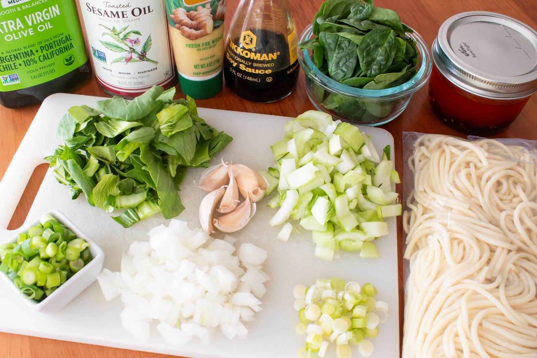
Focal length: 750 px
- Say which is nearer to the lens: the green bottle cap at (x=201, y=87) or the green leafy vegetable pile at (x=134, y=152).
- The green leafy vegetable pile
- Report the depth value at the glass bowl rim at (x=362, y=92). A rough figure will do.
- 25 in
- How far is the green leafy vegetable pile at (x=134, y=152) away from the green bottle cap at (x=201, y=87)? A rough figure will do.
- 5 in
